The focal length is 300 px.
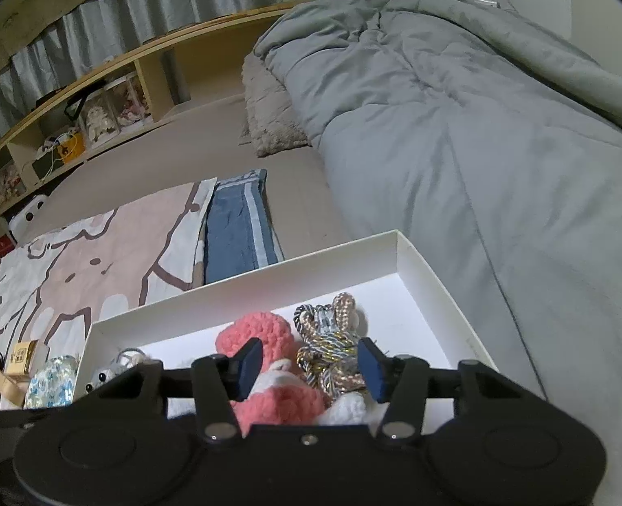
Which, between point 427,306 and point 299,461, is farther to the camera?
point 427,306

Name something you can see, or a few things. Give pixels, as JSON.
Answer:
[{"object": "braided cord bunny", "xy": [329, 345]}]

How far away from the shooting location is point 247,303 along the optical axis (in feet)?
0.88

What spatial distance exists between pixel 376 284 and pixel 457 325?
10.2 cm

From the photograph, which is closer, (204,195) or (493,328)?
(493,328)

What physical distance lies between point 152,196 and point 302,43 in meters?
0.41

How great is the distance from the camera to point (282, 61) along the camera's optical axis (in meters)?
0.52

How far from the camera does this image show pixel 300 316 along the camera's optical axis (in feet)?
0.74

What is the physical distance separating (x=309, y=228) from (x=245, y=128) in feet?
1.57

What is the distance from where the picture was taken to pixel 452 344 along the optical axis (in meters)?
0.20

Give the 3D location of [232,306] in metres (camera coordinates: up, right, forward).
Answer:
(-0.047, -0.071, 0.265)

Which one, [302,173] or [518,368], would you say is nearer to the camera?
[518,368]

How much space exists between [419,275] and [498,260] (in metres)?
0.07

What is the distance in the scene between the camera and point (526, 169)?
0.575 feet

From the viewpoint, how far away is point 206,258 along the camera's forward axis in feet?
1.14

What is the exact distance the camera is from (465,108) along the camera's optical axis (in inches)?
10.91

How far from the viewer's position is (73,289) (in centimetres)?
36.0

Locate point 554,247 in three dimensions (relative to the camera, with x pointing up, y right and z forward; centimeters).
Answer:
(0.5, 14.5, 13.8)
